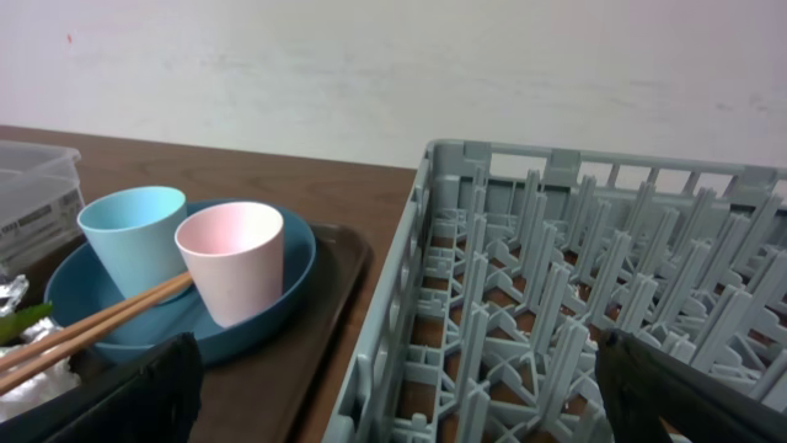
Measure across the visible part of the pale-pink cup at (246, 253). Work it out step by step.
Real size ≈ 6.7 cm
Edges: (194, 278), (282, 237)
Apparent size = √((282 - 194)² + (278 - 237)²) = 97 px
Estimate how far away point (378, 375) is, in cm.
20.6
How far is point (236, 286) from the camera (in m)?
0.284
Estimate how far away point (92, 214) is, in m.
0.311
